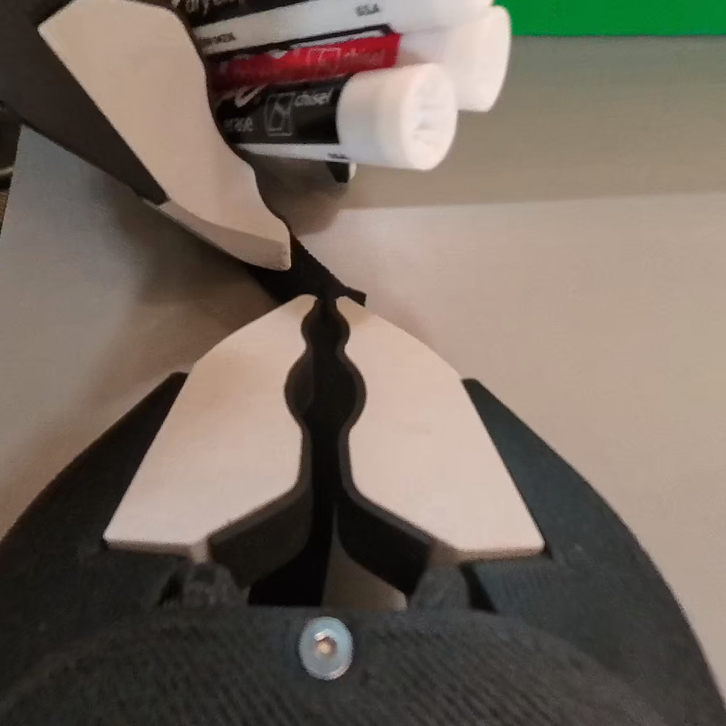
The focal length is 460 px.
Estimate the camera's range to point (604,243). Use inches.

around 7.3 in

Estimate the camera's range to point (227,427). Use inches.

around 3.3 in

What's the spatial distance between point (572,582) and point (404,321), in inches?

around 4.3 in

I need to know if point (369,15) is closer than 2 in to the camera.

no

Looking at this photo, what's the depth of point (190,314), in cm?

around 15.3 cm

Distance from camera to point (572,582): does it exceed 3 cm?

yes

